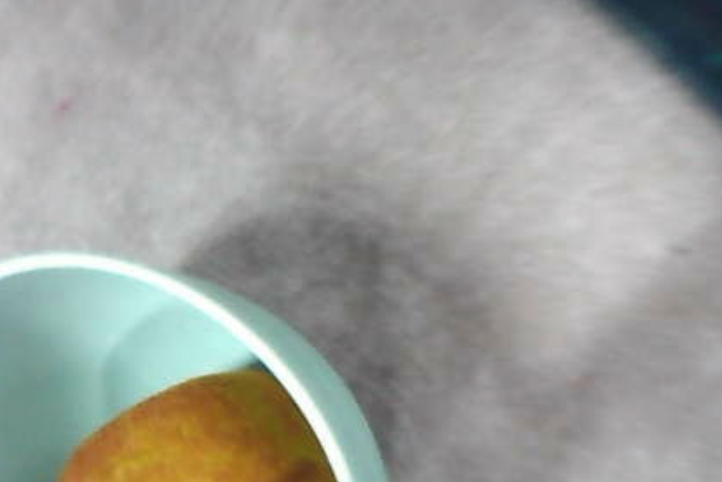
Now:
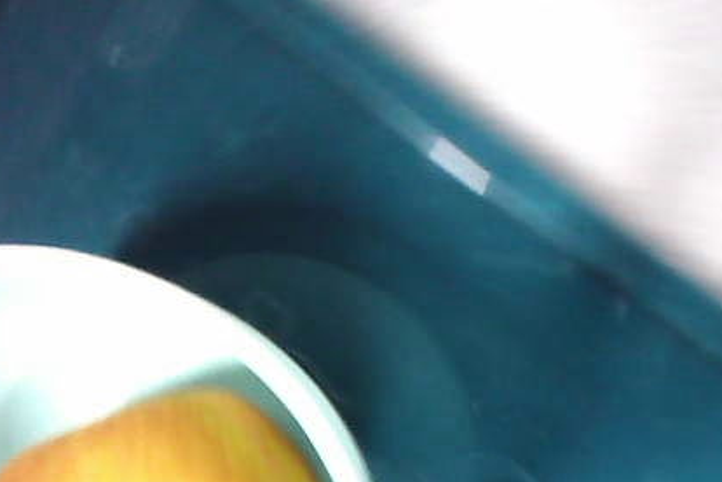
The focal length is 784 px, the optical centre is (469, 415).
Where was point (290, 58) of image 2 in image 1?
out of view
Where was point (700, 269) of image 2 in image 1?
out of view
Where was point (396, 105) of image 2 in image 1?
out of view
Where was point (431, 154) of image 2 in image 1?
out of view
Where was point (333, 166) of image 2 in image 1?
out of view
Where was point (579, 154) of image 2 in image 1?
out of view
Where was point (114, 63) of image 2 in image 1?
out of view
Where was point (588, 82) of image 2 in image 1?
out of view
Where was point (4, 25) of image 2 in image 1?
out of view
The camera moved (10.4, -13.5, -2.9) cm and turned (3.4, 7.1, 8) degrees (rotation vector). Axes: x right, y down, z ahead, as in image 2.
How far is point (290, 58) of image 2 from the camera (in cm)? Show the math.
In image 1: out of view, so can't triangulate
Depth by eye ≈ 16.8 cm
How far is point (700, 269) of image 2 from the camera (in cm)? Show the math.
In image 1: out of view, so can't triangulate
Depth by eye ≈ 17.0 cm
